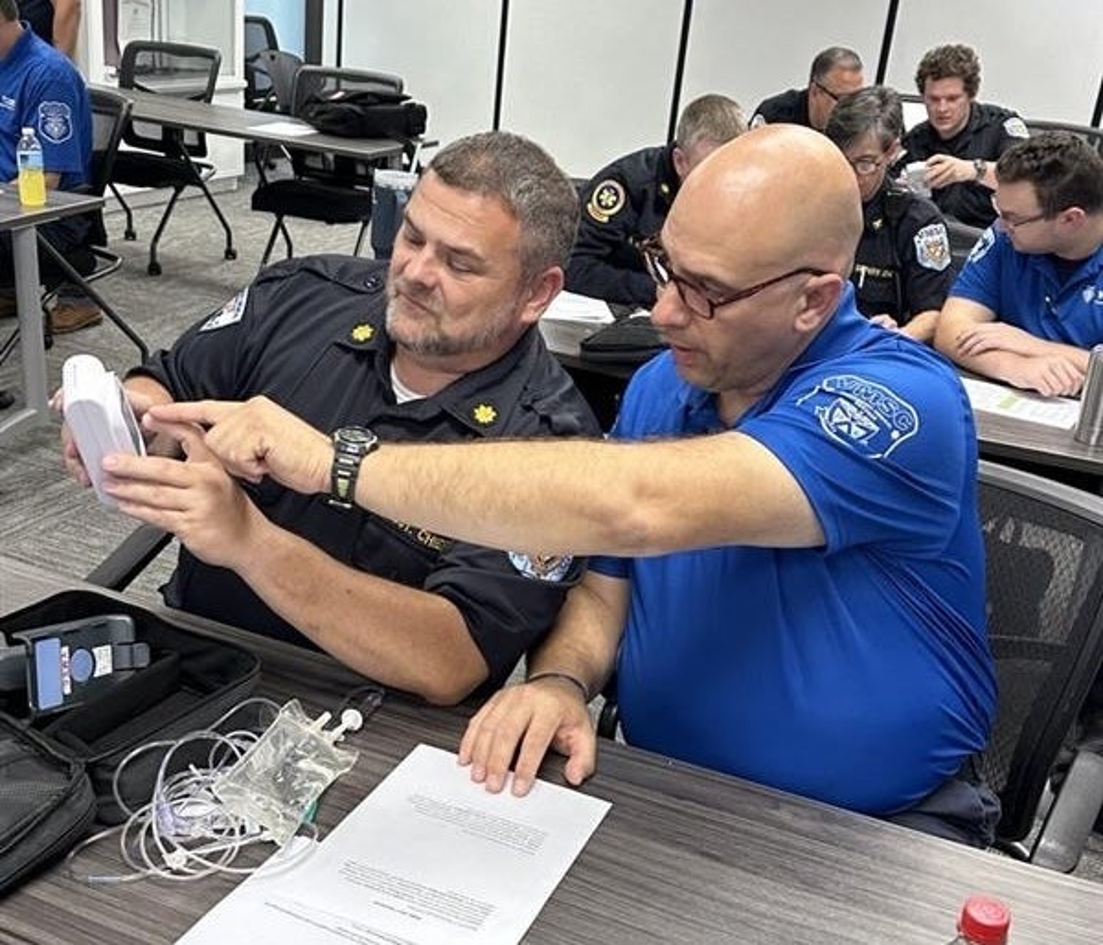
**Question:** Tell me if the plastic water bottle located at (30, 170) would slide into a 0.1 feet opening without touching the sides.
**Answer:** No

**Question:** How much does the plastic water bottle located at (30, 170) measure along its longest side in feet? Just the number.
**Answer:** 0.5

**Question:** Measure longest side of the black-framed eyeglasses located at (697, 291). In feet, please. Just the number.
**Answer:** 0.6

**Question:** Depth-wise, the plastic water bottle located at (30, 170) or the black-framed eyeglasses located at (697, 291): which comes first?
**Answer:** black-framed eyeglasses

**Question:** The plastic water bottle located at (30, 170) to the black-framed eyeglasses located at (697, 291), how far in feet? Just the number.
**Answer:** 7.8

